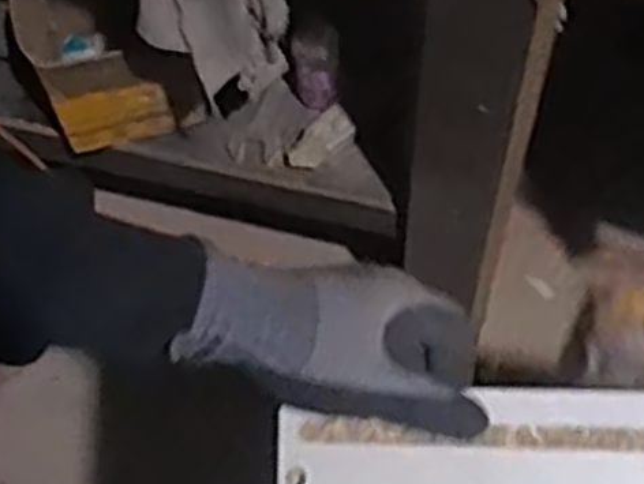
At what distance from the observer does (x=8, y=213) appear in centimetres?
47.8

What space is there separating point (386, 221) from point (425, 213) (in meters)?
0.128

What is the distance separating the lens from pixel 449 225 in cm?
120.1

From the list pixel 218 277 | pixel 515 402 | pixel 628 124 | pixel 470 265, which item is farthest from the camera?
pixel 628 124

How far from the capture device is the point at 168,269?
22.76 inches

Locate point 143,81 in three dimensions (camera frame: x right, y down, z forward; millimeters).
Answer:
(-218, -197, 1244)

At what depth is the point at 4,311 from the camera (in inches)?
20.53

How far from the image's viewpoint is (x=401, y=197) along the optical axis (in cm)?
130.4

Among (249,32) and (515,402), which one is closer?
(515,402)

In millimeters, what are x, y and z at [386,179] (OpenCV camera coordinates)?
(82, -81, 1320)

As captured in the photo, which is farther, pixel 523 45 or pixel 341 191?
pixel 341 191

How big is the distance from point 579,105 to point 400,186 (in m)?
0.823

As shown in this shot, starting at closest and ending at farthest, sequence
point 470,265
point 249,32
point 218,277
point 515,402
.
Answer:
point 218,277 < point 515,402 < point 249,32 < point 470,265

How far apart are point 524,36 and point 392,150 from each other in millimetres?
374

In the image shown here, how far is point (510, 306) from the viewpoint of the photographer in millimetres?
1607

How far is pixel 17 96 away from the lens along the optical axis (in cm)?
142.6

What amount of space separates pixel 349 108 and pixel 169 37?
0.325 metres

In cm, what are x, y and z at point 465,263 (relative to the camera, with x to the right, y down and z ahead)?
(16.8, 2.3, 124.1)

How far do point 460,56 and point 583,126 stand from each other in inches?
42.22

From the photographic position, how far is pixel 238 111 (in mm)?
1360

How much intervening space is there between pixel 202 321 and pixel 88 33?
104.1cm

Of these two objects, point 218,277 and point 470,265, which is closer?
point 218,277

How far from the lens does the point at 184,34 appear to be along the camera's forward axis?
3.439ft
